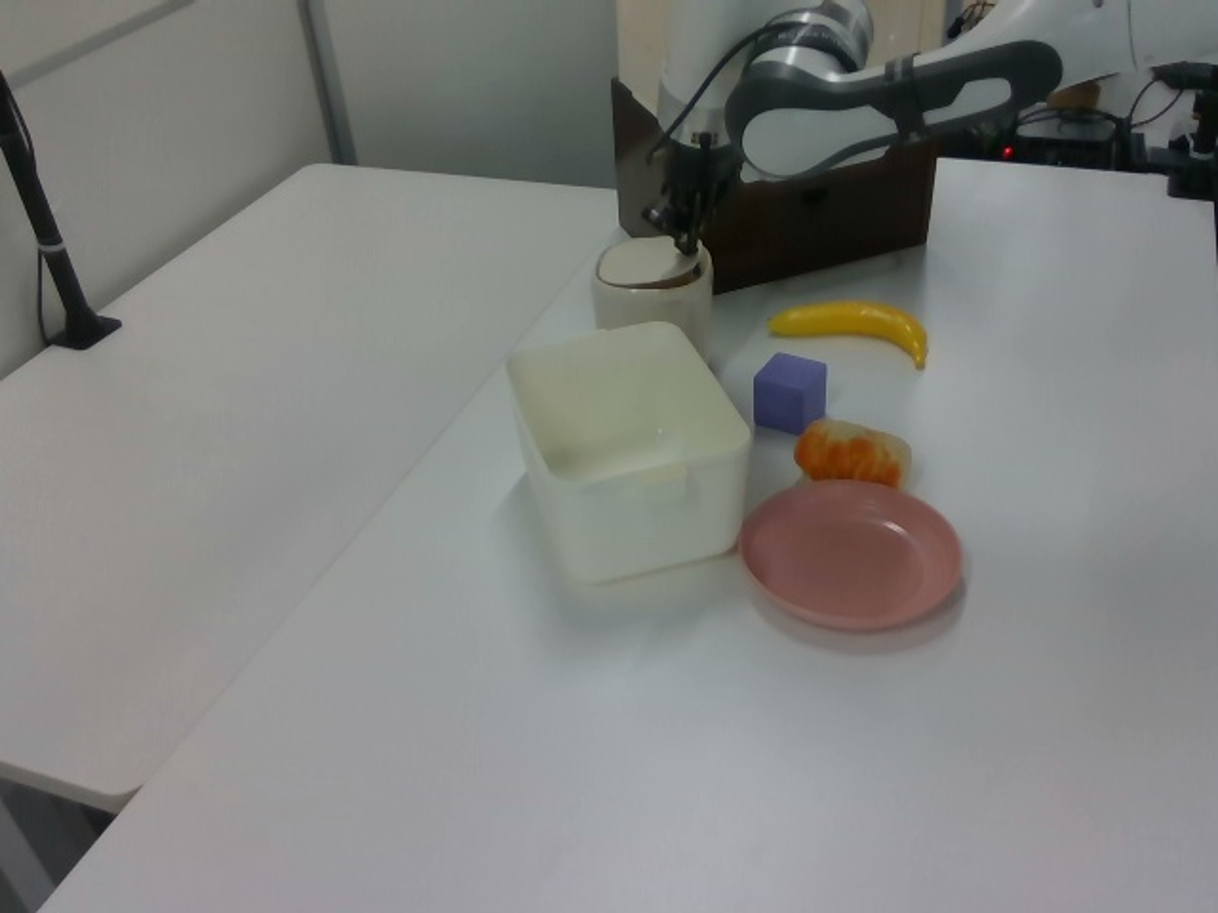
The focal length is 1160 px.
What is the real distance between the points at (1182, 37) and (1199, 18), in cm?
1.7
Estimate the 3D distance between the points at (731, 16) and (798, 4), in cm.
5.6
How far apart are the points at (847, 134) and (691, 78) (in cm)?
17.0
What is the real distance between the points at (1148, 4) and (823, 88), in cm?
23.5
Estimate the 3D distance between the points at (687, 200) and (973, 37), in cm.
36.0
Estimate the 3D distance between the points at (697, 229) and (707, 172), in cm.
11.9
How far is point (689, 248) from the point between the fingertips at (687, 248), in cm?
1.7
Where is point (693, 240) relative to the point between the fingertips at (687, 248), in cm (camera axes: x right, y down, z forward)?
0.4, -0.4, -2.6
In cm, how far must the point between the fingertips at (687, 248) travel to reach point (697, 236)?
2.7
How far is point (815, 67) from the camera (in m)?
0.93
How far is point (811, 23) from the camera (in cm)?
96.1
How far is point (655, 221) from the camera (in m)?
1.17
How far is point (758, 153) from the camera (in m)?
0.95
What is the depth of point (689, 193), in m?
1.16
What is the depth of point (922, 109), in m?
0.90
